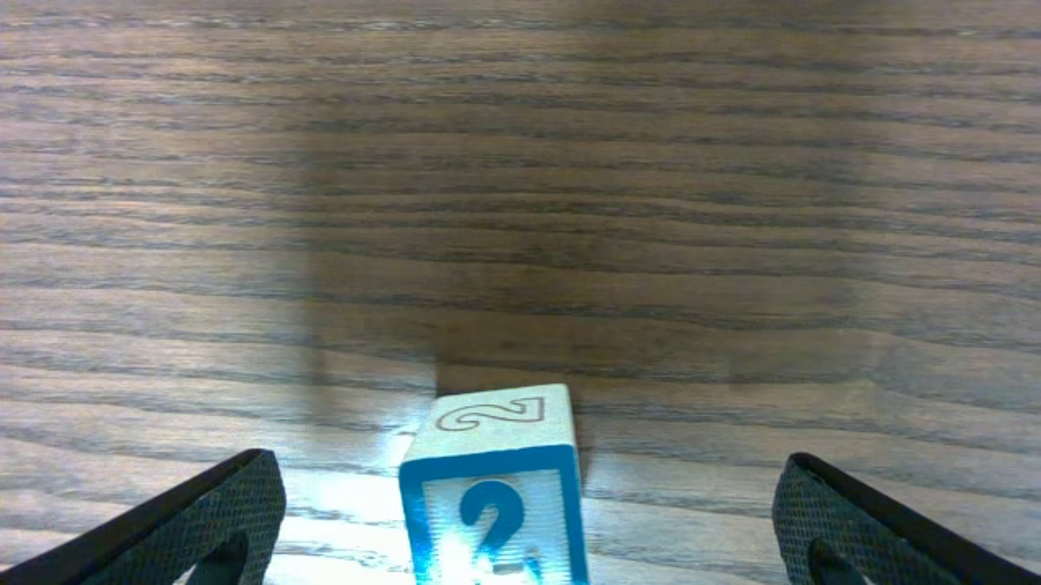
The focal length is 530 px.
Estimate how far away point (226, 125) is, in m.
0.109
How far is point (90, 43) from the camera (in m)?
0.108
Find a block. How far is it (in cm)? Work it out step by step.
Pixel: (490, 468)
Edge pixels: (402, 498), (577, 483)
Size in pixels = √((577 − 402)² + (498 − 483)²) = 176 px
Actual size ≈ 2.9 cm
Distance from the camera = focal length × actual size ÷ size in pixels = 530 × 2.9 ÷ 176 = 8.7 cm
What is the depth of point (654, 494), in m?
0.118
